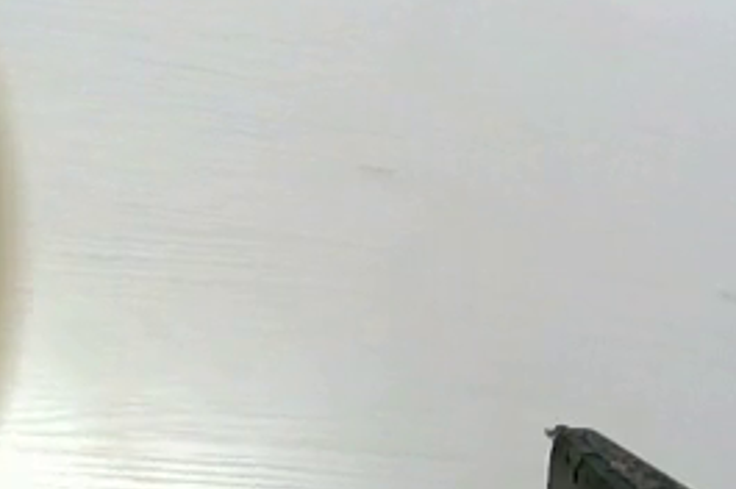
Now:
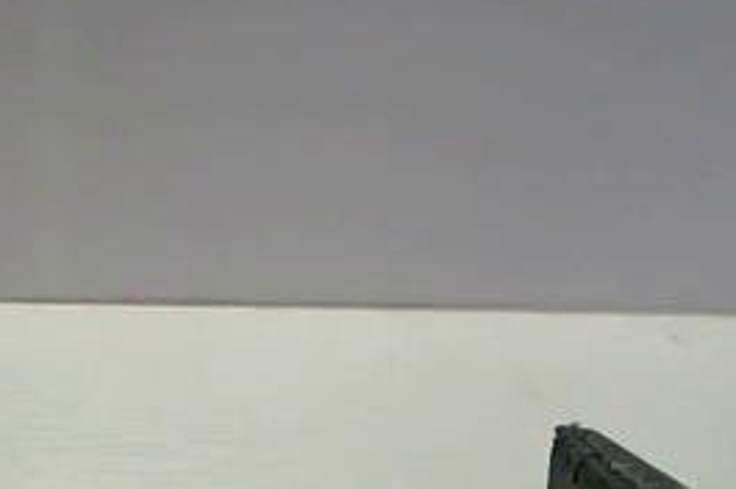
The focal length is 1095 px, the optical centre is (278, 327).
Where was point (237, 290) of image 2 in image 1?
out of view
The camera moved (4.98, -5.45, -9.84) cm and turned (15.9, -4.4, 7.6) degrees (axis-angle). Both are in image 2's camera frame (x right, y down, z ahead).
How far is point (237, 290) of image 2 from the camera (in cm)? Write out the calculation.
Match in image 1: out of view, so can't triangulate
Estimated depth ≈ 70.1 cm
